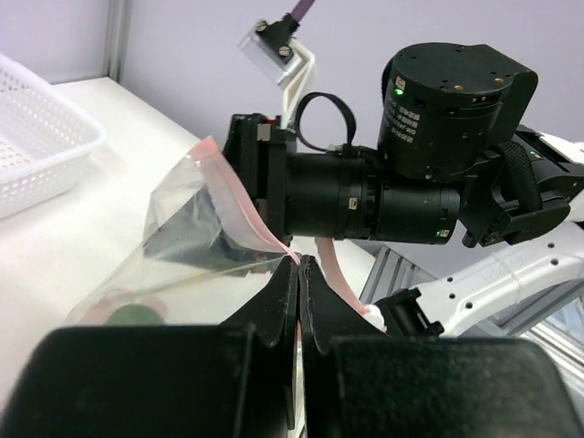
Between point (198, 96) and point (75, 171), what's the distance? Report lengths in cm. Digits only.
35.4
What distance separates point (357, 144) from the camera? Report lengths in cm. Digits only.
66.6
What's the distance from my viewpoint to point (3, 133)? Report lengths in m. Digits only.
0.532
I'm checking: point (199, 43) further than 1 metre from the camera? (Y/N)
N
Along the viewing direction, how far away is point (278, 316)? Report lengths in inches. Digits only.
3.4
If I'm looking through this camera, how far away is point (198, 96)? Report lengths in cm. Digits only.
75.6
